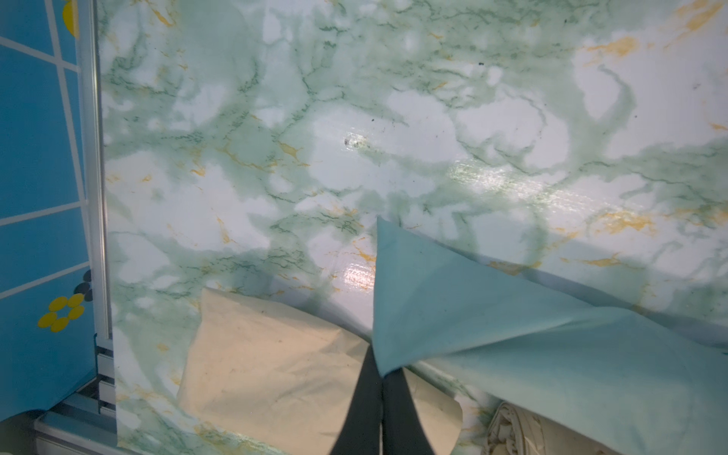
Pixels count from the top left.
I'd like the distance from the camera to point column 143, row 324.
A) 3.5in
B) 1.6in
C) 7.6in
C
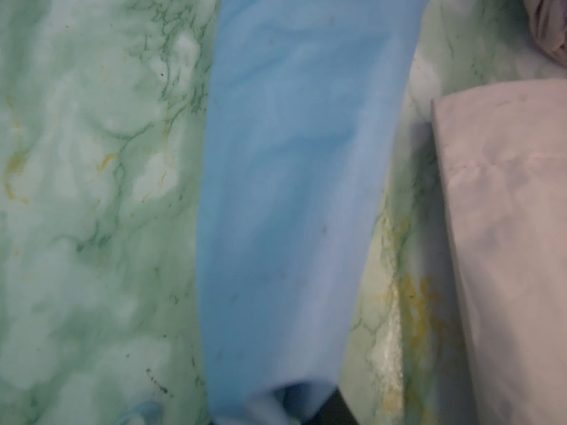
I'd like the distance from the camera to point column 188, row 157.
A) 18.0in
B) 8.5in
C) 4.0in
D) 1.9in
C
